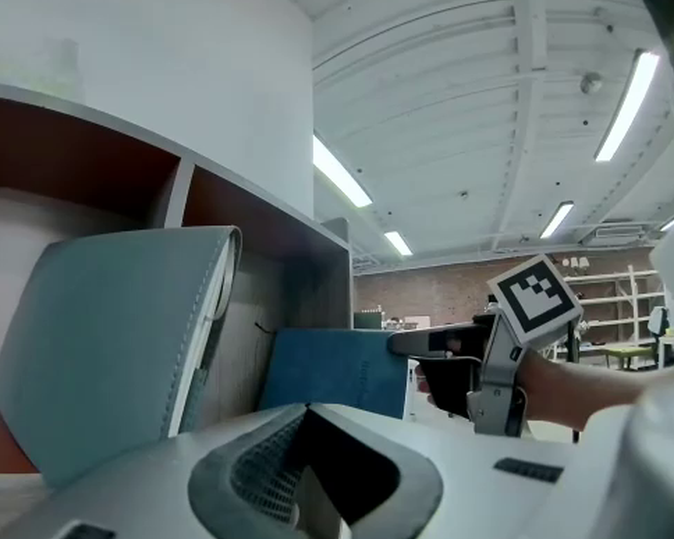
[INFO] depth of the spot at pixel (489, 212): 3.16 metres.
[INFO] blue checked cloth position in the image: No blue checked cloth in view.
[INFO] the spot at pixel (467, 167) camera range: 2.30 metres.
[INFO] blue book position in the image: (333, 371)
